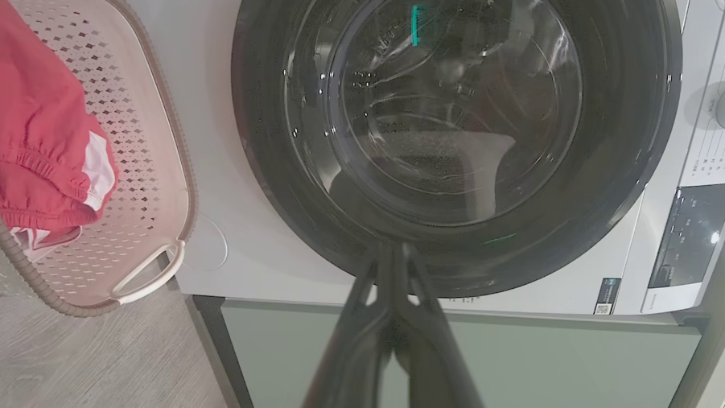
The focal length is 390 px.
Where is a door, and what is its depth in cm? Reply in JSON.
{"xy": [454, 97], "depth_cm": 50.0}
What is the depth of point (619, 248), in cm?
53.6
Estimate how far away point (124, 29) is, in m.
0.419
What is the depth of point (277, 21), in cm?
42.7
